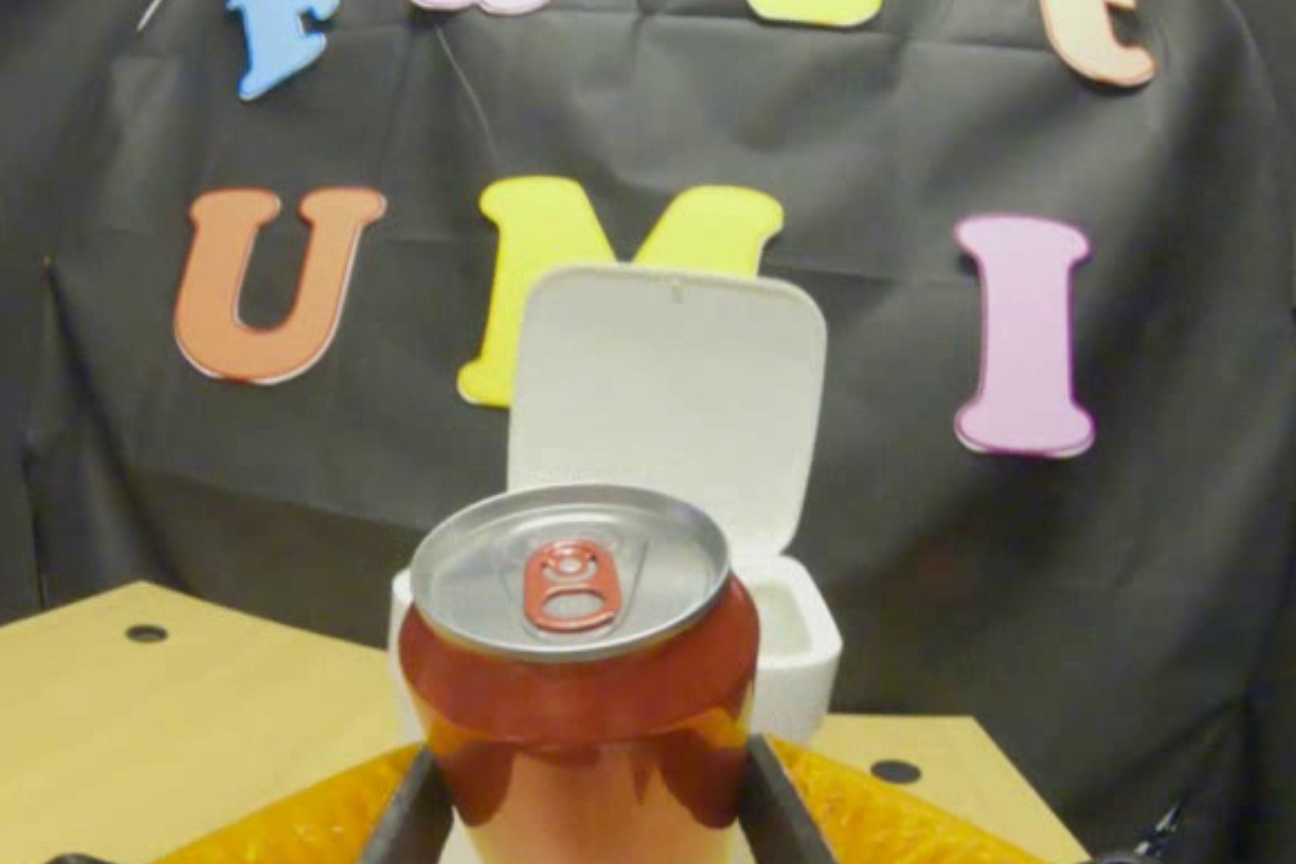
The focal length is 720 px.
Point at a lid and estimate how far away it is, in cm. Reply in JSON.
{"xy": [670, 359], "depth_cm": 43.5}
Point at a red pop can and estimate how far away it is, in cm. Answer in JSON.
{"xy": [580, 621], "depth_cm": 10.4}
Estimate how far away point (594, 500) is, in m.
0.13
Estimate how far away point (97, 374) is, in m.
0.84
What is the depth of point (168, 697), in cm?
59.5
